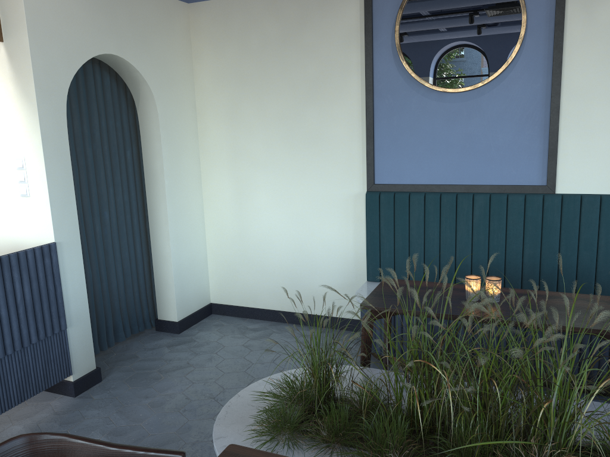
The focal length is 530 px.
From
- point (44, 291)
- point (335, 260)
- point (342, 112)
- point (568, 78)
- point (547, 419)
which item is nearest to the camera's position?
point (547, 419)

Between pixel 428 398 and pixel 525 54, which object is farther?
pixel 525 54

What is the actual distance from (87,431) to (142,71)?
246 cm

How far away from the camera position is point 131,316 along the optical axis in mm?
4311

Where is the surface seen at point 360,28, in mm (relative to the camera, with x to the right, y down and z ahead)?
(404, -1454, 3831)

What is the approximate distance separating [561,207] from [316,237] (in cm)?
180

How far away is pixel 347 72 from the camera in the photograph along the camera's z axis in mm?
3928

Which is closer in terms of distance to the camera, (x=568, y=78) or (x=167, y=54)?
(x=568, y=78)

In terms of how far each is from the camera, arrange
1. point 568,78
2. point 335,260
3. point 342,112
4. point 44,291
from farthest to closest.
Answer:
point 335,260, point 342,112, point 568,78, point 44,291

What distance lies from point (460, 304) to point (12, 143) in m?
2.75

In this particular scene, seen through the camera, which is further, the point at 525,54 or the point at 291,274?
the point at 291,274

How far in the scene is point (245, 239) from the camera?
4556mm

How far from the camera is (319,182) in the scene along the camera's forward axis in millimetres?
4185

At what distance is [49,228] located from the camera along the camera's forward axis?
321 centimetres

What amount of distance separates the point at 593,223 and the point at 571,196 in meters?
0.22

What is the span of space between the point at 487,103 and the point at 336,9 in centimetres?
129

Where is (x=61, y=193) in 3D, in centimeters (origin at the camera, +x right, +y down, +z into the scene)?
(-150, -21, 325)

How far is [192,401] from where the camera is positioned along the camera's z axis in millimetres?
3285

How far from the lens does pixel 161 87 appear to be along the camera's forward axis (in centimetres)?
407

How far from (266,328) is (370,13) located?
2.58 m

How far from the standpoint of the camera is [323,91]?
4029 millimetres

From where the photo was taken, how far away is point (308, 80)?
406 cm

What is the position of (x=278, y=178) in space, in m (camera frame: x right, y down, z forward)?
(-0.22, -0.41, 4.32)
